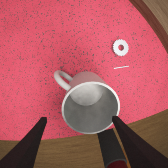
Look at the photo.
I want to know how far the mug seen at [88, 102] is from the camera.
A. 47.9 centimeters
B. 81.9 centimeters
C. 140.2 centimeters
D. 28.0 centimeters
D

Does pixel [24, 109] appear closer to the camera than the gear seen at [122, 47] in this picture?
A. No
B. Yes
A

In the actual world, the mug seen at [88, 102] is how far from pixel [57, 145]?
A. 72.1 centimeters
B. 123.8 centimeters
B

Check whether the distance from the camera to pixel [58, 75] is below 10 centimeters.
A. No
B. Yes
A

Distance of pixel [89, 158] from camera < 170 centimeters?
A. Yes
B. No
A

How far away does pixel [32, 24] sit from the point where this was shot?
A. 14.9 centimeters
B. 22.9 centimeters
B

